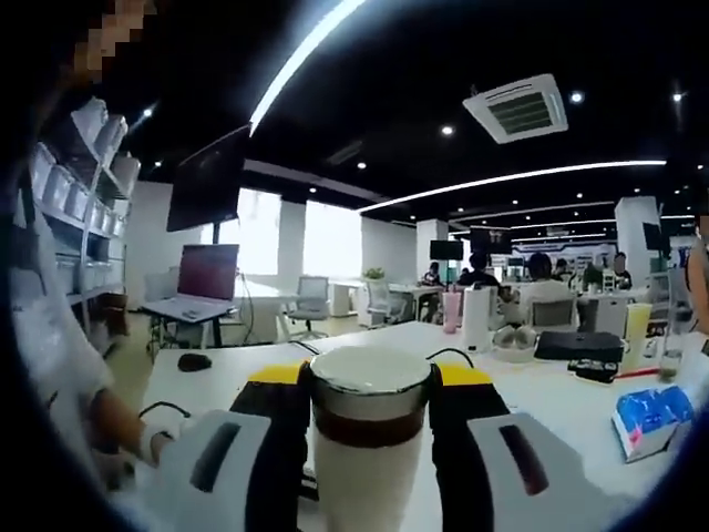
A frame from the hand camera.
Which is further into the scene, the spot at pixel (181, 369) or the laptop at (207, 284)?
The laptop at (207, 284)
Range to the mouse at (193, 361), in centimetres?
Approximately 42.8 centimetres
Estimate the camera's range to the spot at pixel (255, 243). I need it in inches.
Approximately 163.8 inches
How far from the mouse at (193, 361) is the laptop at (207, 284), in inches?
Approximately 16.4 inches
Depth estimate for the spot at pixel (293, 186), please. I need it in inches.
Approximately 185.9 inches
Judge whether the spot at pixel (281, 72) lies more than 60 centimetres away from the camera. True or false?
True
